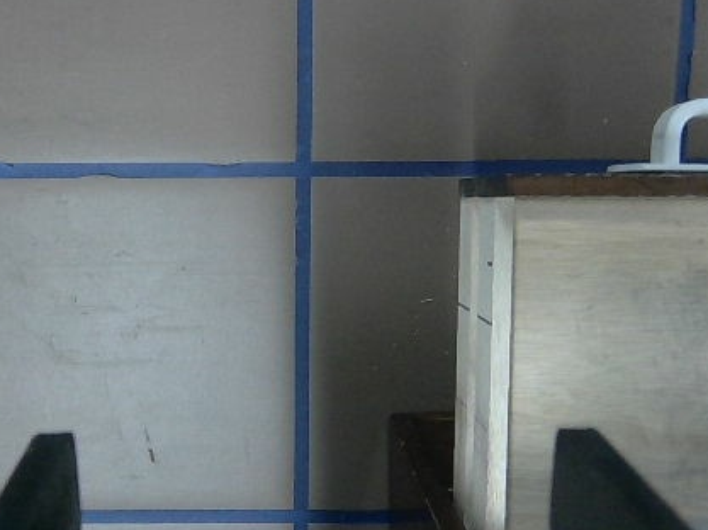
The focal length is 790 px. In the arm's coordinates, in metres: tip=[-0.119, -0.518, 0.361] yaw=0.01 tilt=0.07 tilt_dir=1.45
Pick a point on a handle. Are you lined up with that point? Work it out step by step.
Handle: at (669, 129)
Where the gripper would land: (284, 232)
Error right in the picture: about 0.171 m
Error up in the picture: about 0.061 m
Picture right, in the arm's axes = (cos(yaw), sin(yaw)) = (cos(0.01), sin(0.01)) = (1.000, 0.010)
Picture up, in the arm's axes = (-sin(yaw), cos(yaw)) = (-0.010, 1.000)
Move = error right * picture right + error up * picture up = 0.171 * (1.000, 0.010) + 0.061 * (-0.010, 1.000) = (0.170, 0.063) m
Goal = tip + move = (-0.119, -0.518) + (0.170, 0.063) = (0.051, -0.455) m
Length of the move = sqrt(0.170^2 + 0.063^2) = 0.181 m
Lined up (within 0.02 m)? 0.181 >= 0.02, so no
